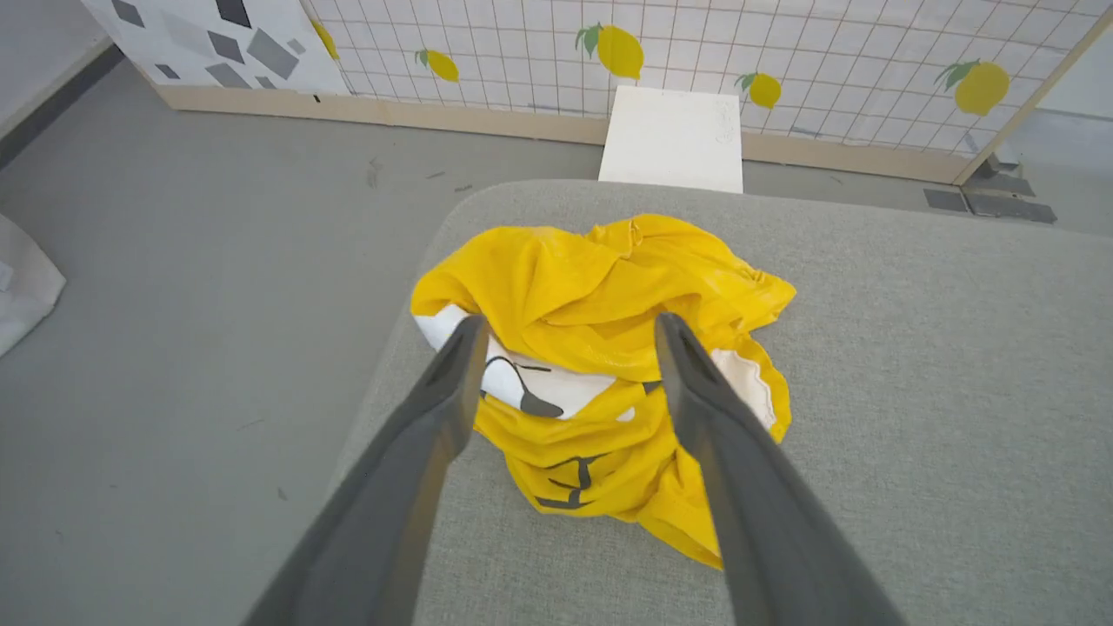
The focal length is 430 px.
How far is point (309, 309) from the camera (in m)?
0.746
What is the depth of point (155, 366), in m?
0.707
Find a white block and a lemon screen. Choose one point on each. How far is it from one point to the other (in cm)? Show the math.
White block: pixel (672, 140), depth ≈ 70.5 cm
Lemon screen: pixel (783, 61), depth ≈ 68.4 cm
Offset across the image ≈ 21.8 cm
Depth offset = 70.5 − 68.4 = 2.1 cm
Distance = √(offset across the image² + depth offset²) = √(21.8² + 2.1²) = 21.9 cm
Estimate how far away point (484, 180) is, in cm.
87.2
